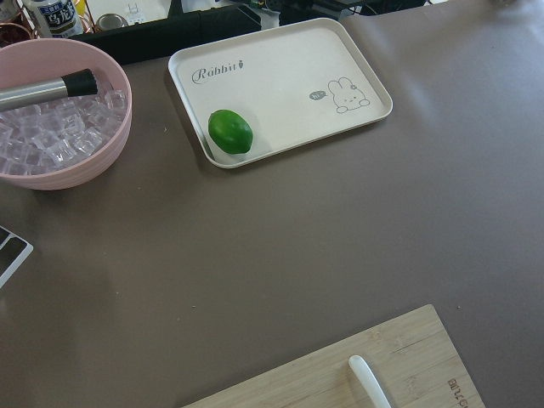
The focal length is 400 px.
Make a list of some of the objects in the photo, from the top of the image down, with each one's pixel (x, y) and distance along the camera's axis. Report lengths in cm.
- white can: [59, 19], 57.2 cm
- pink bowl: [36, 59], 49.6 cm
- silver muddler: [82, 82], 48.2 cm
- white rectangular tray: [297, 84], 62.8 cm
- clear ice cube: [116, 100], 49.5 cm
- clear ice cube: [32, 110], 47.5 cm
- clear ice cube: [99, 115], 48.7 cm
- clear ice cube: [52, 121], 47.1 cm
- green lime: [228, 129], 52.5 cm
- clear ice cube: [6, 131], 45.9 cm
- clear ice cube: [46, 139], 46.0 cm
- clear ice cube: [87, 143], 46.1 cm
- clear ice cube: [16, 150], 45.2 cm
- clear ice cube: [61, 153], 45.3 cm
- clear ice cube: [32, 157], 45.1 cm
- clear ice cube: [13, 167], 44.2 cm
- wooden cutting board: [412, 355], 45.8 cm
- white knife handle: [358, 365], 43.5 cm

